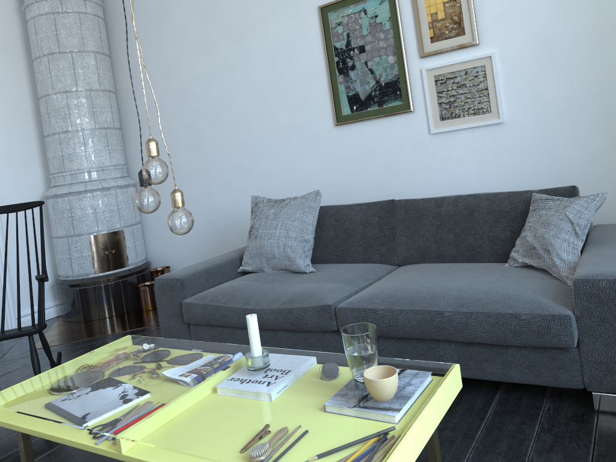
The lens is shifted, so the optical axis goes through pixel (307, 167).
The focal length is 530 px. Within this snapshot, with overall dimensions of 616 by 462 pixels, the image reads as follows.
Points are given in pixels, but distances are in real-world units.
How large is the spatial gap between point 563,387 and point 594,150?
54.7 inches

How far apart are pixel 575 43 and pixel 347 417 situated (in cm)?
936

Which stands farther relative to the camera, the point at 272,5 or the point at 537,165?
the point at 272,5

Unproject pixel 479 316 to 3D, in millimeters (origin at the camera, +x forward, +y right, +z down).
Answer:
(2006, 648, 562)

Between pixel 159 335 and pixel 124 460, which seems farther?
pixel 159 335

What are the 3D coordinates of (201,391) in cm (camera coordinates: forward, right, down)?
(983, -197, 414)

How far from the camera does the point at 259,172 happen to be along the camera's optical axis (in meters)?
3.98

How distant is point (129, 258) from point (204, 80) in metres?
1.59

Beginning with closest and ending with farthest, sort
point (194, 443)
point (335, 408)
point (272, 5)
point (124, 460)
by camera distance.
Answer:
point (124, 460), point (272, 5), point (194, 443), point (335, 408)

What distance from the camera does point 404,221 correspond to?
298 centimetres

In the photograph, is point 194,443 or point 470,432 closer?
point 470,432

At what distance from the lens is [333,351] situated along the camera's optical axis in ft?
7.86

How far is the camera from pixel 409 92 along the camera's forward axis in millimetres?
3278

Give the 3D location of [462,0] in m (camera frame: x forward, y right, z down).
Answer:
(3.07, 0.89, -0.97)

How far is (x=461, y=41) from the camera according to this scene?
310 centimetres

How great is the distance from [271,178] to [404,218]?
49.8 inches

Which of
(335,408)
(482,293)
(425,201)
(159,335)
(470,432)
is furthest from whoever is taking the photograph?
(335,408)

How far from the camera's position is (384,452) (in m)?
9.99

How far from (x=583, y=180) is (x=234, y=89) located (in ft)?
8.02

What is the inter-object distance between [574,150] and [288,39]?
6.49 feet

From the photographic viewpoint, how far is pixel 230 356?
34.0ft

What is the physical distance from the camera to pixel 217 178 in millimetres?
4200

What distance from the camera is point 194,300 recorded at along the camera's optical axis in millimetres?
2832
